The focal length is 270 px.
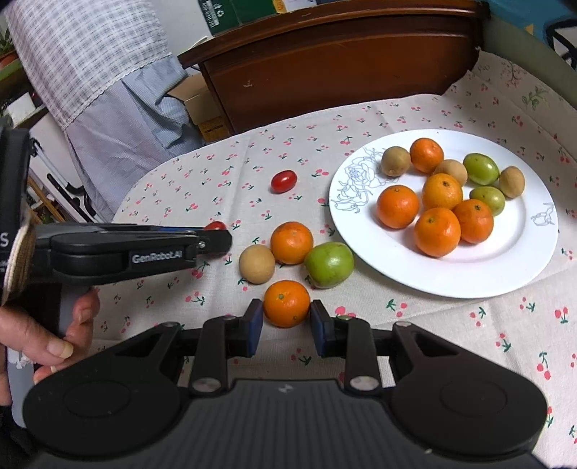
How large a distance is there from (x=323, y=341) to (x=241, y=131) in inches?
17.48

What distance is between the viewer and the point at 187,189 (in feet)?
1.113

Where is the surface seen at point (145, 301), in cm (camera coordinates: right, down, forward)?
(-13.2, 5.6, 22.6)

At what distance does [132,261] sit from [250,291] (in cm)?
10.4

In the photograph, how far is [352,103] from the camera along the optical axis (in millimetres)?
381

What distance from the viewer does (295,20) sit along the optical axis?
27.7 cm

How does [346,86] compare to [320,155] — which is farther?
[346,86]

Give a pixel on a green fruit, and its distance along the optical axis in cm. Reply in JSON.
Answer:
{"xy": [329, 264], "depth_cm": 16.7}

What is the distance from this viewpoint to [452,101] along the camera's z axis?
29.7 centimetres

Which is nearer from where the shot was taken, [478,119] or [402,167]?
[402,167]

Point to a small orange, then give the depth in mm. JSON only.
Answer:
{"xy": [287, 303], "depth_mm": 139}

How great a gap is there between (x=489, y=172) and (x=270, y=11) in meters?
0.342

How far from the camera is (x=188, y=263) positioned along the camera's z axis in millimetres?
142

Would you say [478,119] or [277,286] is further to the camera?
[478,119]

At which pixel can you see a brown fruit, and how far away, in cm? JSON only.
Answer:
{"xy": [257, 263], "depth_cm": 19.0}

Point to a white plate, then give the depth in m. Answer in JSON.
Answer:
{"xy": [505, 274], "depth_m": 0.128}

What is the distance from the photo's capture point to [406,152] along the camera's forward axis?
21.0 centimetres

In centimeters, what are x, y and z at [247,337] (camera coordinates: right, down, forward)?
(-1.4, 3.7, 9.7)

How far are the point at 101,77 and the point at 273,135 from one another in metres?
0.469

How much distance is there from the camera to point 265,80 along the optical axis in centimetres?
37.5

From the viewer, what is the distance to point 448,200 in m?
0.166
